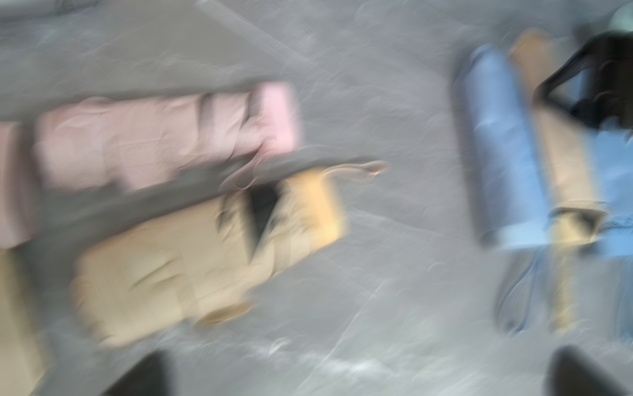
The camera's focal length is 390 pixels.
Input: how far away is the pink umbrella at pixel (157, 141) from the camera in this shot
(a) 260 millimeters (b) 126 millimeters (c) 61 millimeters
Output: (a)
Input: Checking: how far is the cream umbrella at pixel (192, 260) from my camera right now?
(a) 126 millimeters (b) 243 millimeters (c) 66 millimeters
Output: (b)
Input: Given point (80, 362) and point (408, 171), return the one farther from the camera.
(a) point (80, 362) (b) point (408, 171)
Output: (b)
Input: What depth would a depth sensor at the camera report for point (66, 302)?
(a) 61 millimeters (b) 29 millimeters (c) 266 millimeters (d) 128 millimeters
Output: (c)
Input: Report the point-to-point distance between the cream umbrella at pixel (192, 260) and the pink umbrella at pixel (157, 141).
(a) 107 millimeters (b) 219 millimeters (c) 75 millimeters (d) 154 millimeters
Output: (c)
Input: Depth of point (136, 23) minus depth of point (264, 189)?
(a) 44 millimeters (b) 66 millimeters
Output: (a)
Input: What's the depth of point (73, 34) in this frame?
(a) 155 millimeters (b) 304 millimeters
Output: (b)
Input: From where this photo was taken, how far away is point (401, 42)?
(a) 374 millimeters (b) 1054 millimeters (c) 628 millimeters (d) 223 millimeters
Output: (a)
